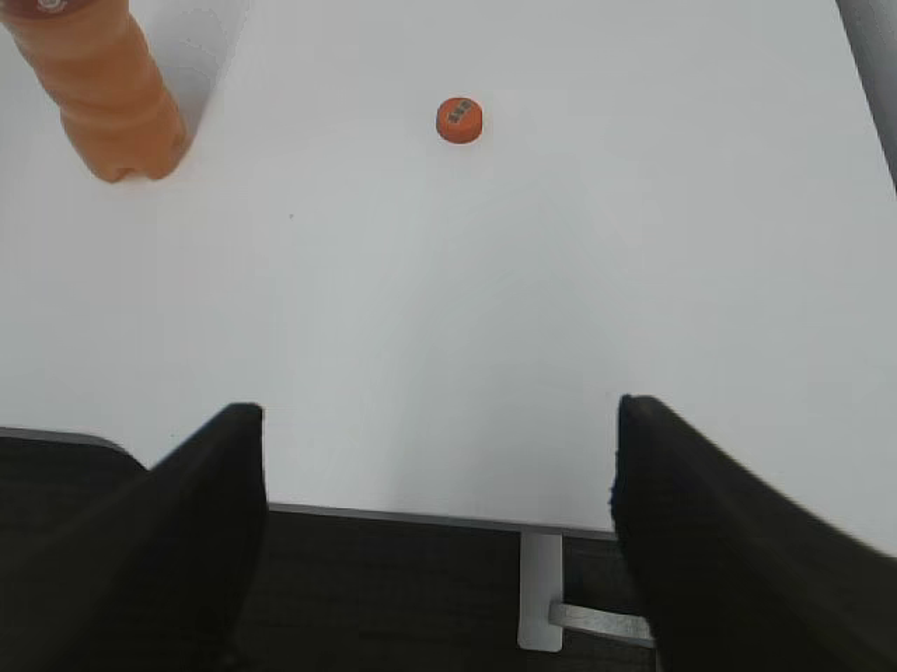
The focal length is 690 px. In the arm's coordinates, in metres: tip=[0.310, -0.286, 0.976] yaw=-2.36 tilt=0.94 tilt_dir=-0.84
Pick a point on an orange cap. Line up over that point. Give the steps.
Orange cap: at (459, 119)
Going straight down, the gripper lands at: (403, 604)
Gap right in the image: about 0.029 m
Gap up in the image: about 0.277 m
Image right, in the arm's axes = (cos(yaw), sin(yaw)) = (cos(-2.36), sin(-2.36)) = (-0.710, -0.704)
Image up, in the arm's axes = (-sin(yaw), cos(yaw)) = (0.704, -0.710)
Move = gap right * image right + gap up * image up = 0.029 * (-0.710, -0.704) + 0.277 * (0.704, -0.710) = (0.174, -0.217) m
New position = tip + move = (0.310, -0.286) + (0.174, -0.217) = (0.484, -0.503) m
Length of the move = sqrt(0.174^2 + (-0.217)^2) = 0.278 m
Lined up to begin with (within 0.02 m)? 0.278 >= 0.02, so no
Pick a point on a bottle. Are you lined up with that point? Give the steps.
Bottle: at (86, 48)
Going straight down, the gripper lands at: (403, 604)
Gap right in the image: about -0.156 m
Gap up in the image: about 0.233 m
Image right, in the arm's axes = (cos(yaw), sin(yaw)) = (cos(-2.36), sin(-2.36)) = (-0.710, -0.704)
Image up, in the arm's axes = (-sin(yaw), cos(yaw)) = (0.704, -0.710)
Move = gap right * image right + gap up * image up = -0.156 * (-0.710, -0.704) + 0.233 * (0.704, -0.710) = (0.275, -0.056) m
New position = tip + move = (0.310, -0.286) + (0.275, -0.056) = (0.585, -0.342) m
Length of the move = sqrt(0.275^2 + (-0.056)^2) = 0.281 m
Lined up (within 0.02 m)? 0.281 >= 0.02, so no
